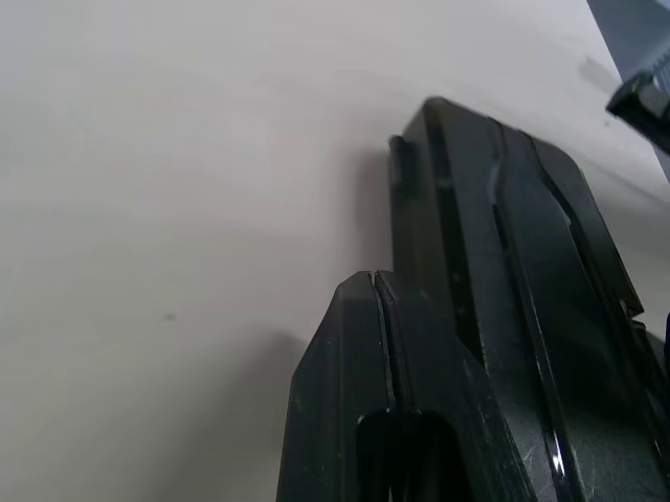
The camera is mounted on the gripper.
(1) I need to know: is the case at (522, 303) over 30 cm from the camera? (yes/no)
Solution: No
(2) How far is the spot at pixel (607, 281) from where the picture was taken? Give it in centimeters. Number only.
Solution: 12.8
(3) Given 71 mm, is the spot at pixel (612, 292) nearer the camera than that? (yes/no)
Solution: No
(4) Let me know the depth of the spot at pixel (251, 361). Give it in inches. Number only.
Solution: 4.0
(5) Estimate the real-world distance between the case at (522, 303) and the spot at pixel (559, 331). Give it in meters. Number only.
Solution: 0.012
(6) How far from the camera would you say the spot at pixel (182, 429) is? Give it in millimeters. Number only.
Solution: 89
